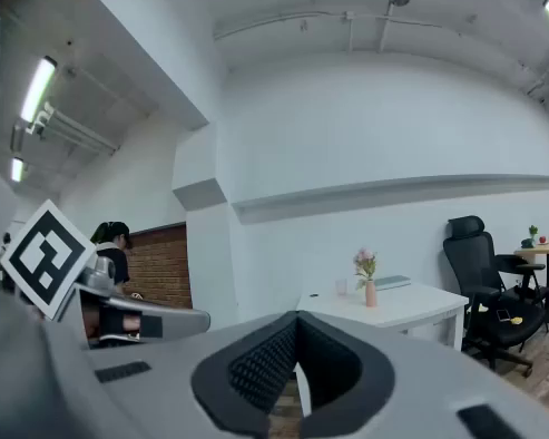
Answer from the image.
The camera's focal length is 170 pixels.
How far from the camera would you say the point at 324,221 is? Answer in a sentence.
The point at 324,221 has a depth from the camera of 1232 millimetres.
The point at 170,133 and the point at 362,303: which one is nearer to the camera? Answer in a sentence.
Of the two, the point at 170,133 and the point at 362,303, the one nearest the camera is the point at 362,303.
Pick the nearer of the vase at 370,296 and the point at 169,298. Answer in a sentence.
Comparing the vase at 370,296 with the point at 169,298, the nearer to the camera is the vase at 370,296.
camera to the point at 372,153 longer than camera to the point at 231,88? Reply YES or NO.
NO.
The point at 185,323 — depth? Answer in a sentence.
The distance from the camera to the point at 185,323 is 131 millimetres.
